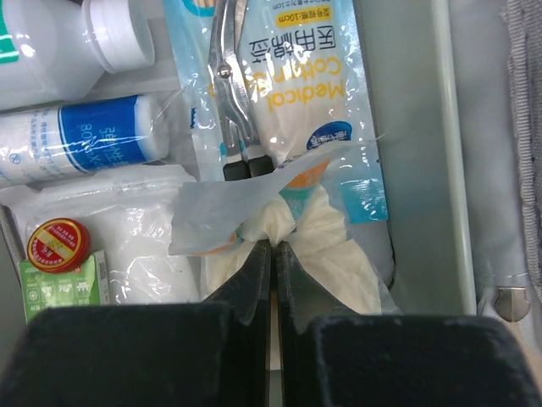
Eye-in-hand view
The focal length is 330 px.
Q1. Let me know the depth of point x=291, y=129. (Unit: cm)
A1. 16.5cm

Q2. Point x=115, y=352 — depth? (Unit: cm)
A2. 3.1cm

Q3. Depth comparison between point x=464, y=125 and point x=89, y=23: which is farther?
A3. point x=89, y=23

